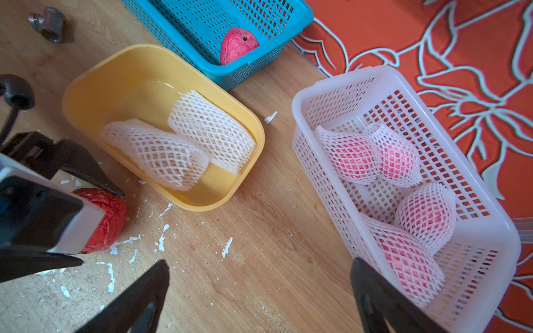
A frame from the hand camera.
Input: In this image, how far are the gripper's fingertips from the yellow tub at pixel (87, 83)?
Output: 313 mm
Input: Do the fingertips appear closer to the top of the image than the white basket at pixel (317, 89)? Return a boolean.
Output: False
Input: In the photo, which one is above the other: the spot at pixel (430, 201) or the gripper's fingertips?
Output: The spot at pixel (430, 201)
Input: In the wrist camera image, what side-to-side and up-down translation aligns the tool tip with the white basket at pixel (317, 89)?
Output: Right by 85 mm, then up by 53 mm
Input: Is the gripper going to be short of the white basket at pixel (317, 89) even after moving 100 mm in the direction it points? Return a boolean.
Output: True
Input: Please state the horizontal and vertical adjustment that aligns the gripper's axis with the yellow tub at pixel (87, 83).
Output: Left by 233 mm, then up by 65 mm
